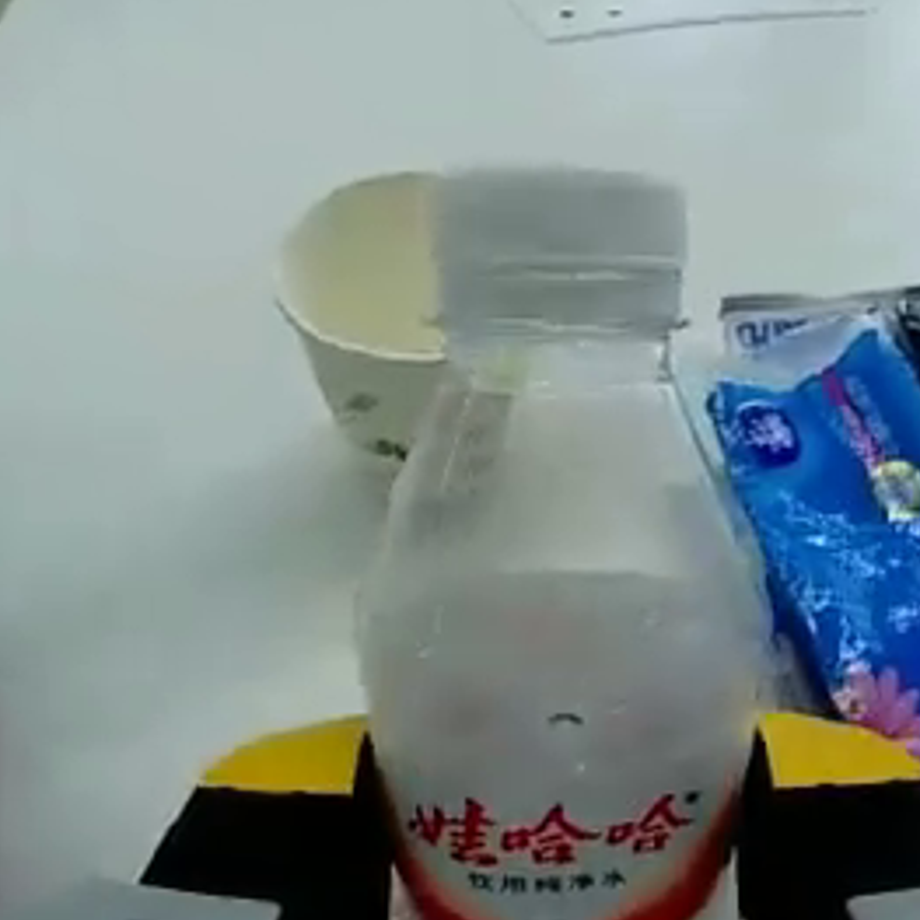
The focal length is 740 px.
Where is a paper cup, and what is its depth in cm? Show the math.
Pixel: (358, 250)
Edges: (354, 181), (364, 451)
Size in the image = √((364 - 354)² + (451 - 181)²) = 270 px
Physical size ≈ 7.5 cm
Depth = focal length × physical size / size in the image = 740 × 7.5 / 270 = 20.6 cm
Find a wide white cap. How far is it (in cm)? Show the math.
Pixel: (536, 246)
Edges: (559, 169), (559, 323)
Size in the image = 323 - 169 = 154 px
Physical size ≈ 1.7 cm
Depth = focal length × physical size / size in the image = 740 × 1.7 / 154 = 8.2 cm
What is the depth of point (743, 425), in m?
0.21
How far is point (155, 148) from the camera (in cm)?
35.2
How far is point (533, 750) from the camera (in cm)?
7.4
